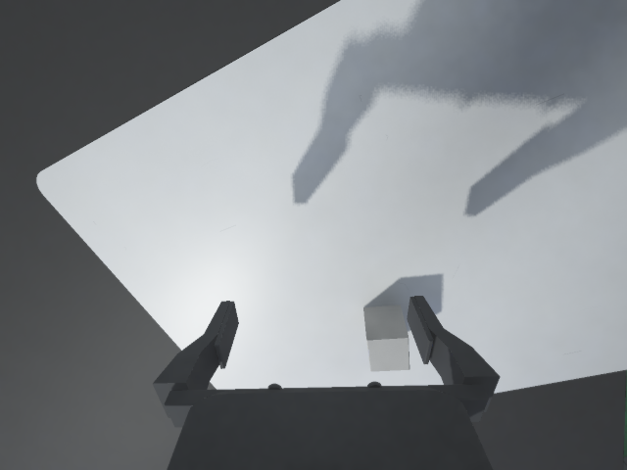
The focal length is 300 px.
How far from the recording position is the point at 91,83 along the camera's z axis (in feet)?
0.504

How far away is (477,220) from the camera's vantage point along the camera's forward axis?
17.2 centimetres

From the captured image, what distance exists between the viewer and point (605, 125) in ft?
0.472

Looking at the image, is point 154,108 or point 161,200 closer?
point 154,108

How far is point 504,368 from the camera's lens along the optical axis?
0.745 ft

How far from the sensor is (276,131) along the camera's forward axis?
15.7cm

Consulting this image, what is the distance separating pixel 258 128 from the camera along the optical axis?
0.157 m

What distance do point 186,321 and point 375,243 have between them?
0.514 feet

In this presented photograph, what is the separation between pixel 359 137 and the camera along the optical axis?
0.510 ft

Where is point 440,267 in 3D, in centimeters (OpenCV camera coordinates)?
(8.1, 2.1, 18.9)

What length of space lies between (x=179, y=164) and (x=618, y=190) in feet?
0.785

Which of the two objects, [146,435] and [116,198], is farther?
[146,435]

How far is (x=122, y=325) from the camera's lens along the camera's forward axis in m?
0.238

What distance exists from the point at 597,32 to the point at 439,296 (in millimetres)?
151

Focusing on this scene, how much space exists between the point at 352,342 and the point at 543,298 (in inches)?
5.16

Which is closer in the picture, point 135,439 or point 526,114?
point 526,114

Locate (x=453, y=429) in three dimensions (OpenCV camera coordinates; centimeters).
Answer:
(4.0, 5.6, 8.5)

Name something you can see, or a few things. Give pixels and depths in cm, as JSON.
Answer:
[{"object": "block", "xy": [386, 338], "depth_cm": 18.2}]
